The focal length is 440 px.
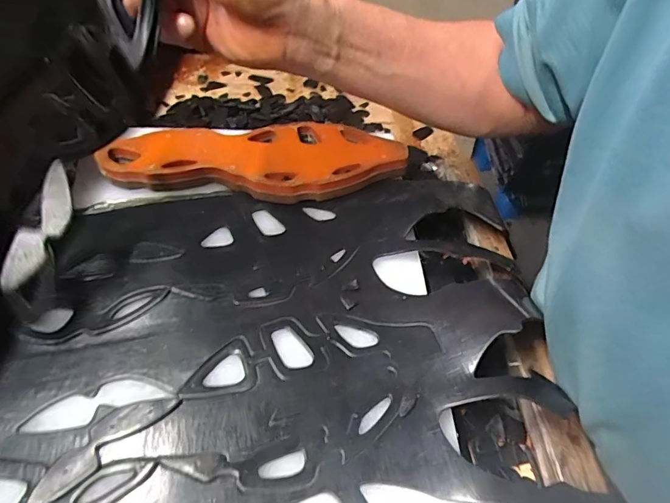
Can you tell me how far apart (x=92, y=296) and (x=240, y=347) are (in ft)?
0.430

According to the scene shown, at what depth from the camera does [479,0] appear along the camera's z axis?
1552mm

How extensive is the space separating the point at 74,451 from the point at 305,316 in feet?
0.562

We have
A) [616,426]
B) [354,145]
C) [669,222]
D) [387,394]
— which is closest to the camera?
[669,222]

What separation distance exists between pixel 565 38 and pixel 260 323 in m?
0.284

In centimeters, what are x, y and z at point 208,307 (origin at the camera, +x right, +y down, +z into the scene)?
(-10.0, 4.4, 34.9)

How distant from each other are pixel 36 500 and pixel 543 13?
432 millimetres

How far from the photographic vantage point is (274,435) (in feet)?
0.933

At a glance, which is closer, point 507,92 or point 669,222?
point 669,222

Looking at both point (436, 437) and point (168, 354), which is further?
point (168, 354)

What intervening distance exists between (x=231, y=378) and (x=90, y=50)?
233 millimetres

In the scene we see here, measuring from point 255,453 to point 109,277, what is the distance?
7.75 inches

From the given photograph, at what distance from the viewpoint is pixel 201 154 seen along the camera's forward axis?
0.453 metres

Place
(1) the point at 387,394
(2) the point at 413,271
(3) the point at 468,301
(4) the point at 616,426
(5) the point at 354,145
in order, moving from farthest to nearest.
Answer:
(5) the point at 354,145 > (2) the point at 413,271 > (3) the point at 468,301 > (1) the point at 387,394 > (4) the point at 616,426

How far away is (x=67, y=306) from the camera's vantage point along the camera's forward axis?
346mm

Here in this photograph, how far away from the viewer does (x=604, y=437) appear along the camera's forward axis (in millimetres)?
267

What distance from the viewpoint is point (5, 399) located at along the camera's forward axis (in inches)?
11.51

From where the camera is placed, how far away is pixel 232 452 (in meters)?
0.275

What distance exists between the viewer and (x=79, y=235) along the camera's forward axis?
40.2cm

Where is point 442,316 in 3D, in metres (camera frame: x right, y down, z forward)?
(0.081, 0.050, 0.335)

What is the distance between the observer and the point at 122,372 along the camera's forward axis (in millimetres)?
312

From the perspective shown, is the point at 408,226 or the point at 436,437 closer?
the point at 436,437

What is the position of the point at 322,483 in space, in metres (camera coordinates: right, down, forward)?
(-0.007, 0.138, 0.264)
